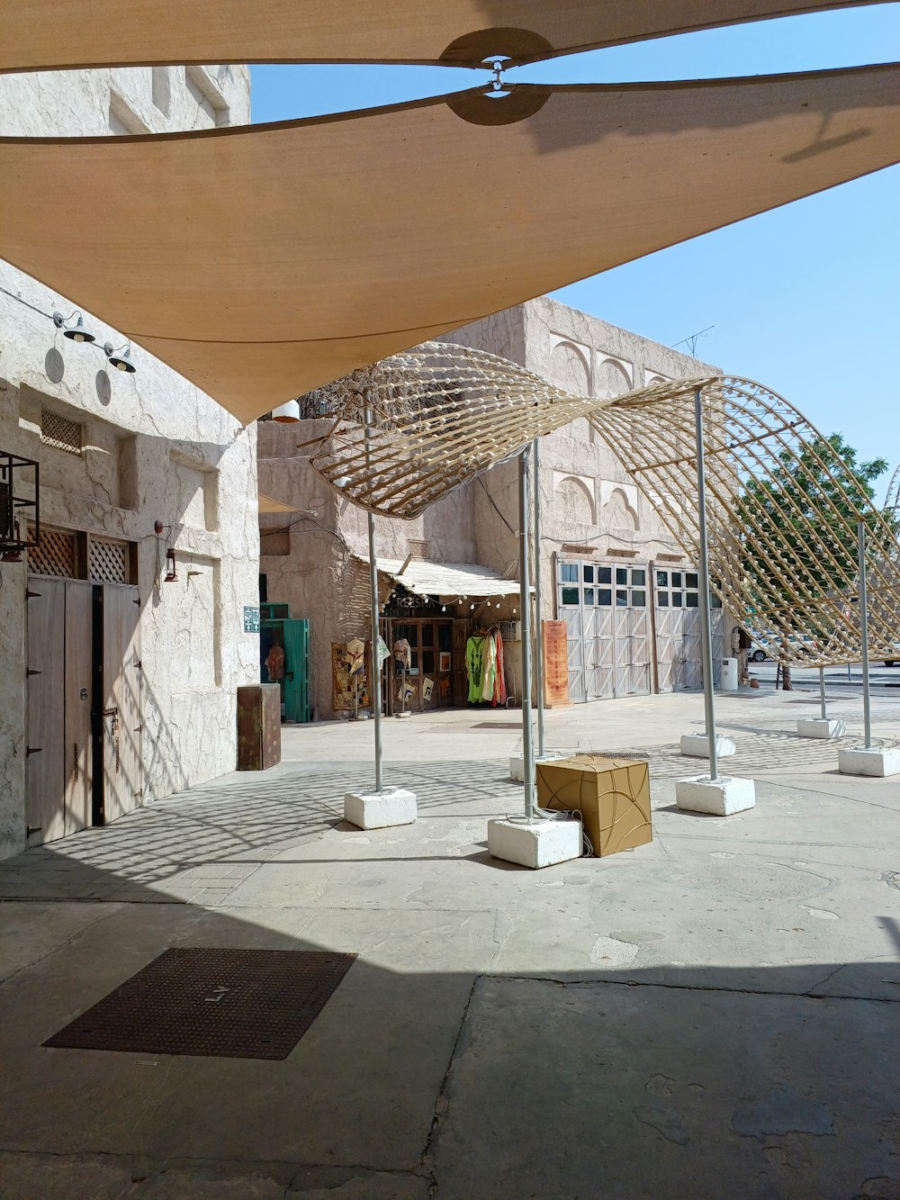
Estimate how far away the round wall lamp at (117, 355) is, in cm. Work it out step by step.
Edges: (104, 344), (135, 372)
Physical span ≈ 33.3 cm
Span in the image = √((135 − 104)² + (372 − 344)²) = 42 px
Focal length ≈ 800 px
Distance from the camera = focal length × physical span ÷ span in the image = 800 × 33.3 ÷ 42 = 634.3 cm
